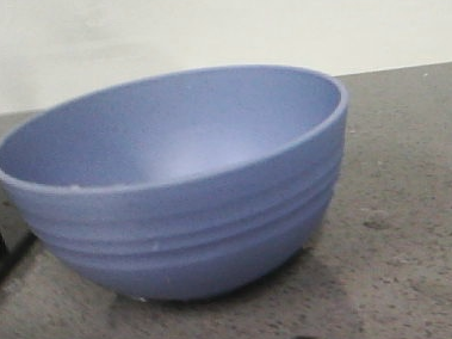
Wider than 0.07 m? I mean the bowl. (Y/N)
Y.
